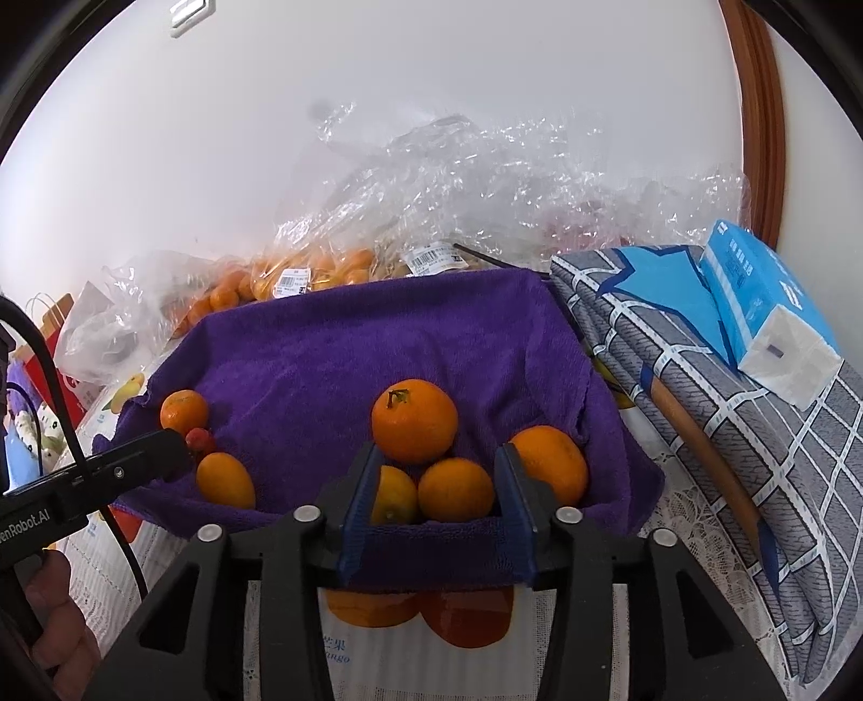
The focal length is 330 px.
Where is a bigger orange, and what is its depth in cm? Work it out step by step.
Location: (413, 421)
Opposite edges: (371, 422), (458, 422)
Span in pixels = 458 − 371 = 87 px
Physical span ≈ 4.2 cm
Distance = focal length × physical span ÷ span in pixels = 330 × 4.2 ÷ 87 = 15.9 cm
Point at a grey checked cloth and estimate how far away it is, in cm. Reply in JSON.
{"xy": [701, 405], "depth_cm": 11.8}
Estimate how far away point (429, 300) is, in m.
0.266
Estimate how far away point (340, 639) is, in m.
0.102
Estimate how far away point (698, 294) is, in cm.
20.1
